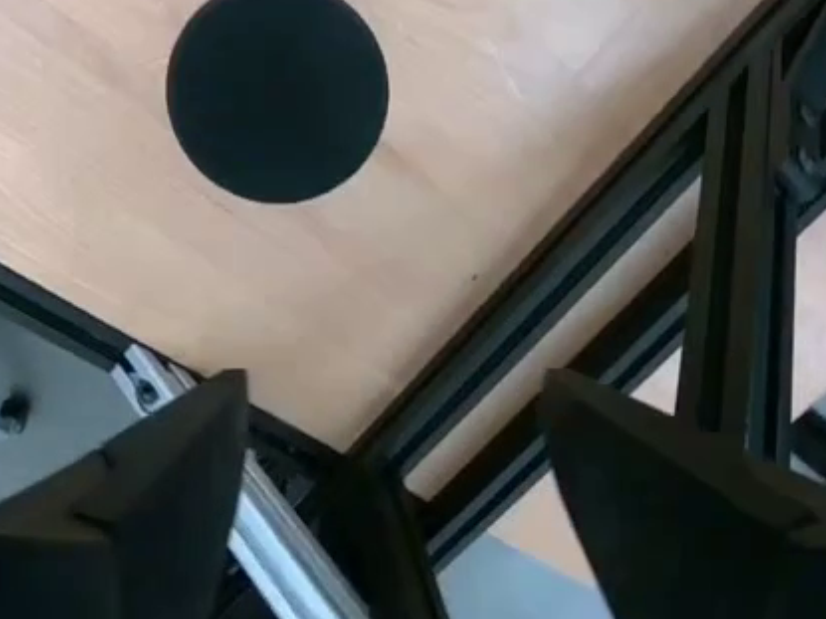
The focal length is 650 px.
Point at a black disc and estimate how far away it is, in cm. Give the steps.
Position in the image: (277, 90)
Opposite edges: (178, 40), (377, 140)
Size in the image = √((377 − 178)² + (140 − 40)²) = 223 px
Real size ≈ 4.7 cm
Depth = focal length × real size / size in the image = 650 × 4.7 / 223 = 13.7 cm
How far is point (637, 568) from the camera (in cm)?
7.7
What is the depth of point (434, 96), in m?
0.239
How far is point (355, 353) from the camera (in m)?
0.281
